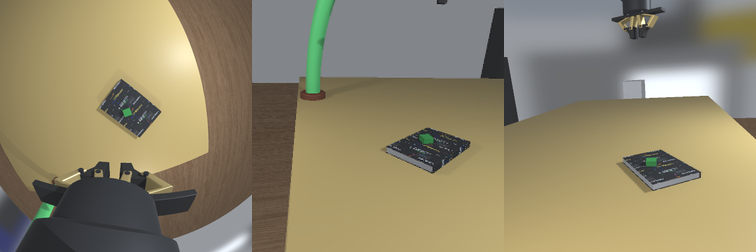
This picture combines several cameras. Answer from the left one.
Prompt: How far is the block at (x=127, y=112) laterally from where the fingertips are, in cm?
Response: 1.1 centimetres to the right

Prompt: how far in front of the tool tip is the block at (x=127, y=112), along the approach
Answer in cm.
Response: 27.9 centimetres

